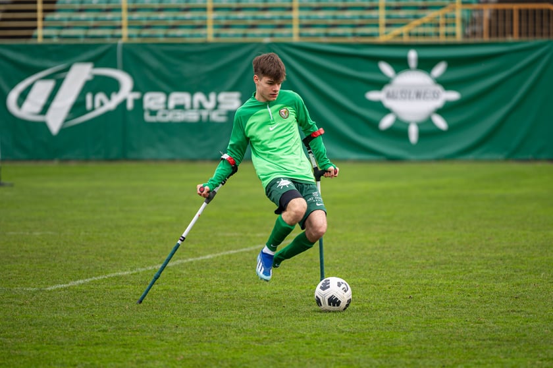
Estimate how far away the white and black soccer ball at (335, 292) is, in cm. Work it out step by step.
Edges: (314, 294), (351, 294)
Real span: about 25.7 cm
Span in the image = 351 - 314 = 37 px
Focal length: about 1630 px
Distance = focal length * real span / span in the image = 1630 * 25.7 / 37 = 1132.2 cm
